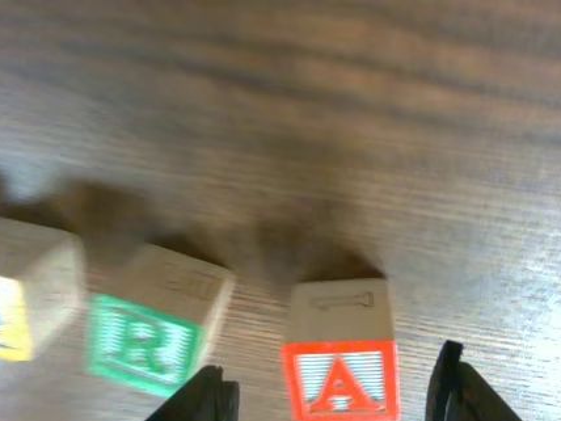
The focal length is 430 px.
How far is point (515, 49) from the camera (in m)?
0.10
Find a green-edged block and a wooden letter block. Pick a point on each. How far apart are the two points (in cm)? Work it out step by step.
Green-edged block: at (144, 341), depth: about 11.5 cm
Wooden letter block: at (159, 310), depth: about 11.2 cm
Difference across the image: about 1.0 cm
Depth difference = 11.5 - 11.2 = 0.3 cm
Distance = sqrt(difference across the image^2 + depth difference^2) = sqrt(1.0^2 + 0.3^2) = 1.0 cm
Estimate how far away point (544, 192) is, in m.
0.12
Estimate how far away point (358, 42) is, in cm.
10.6
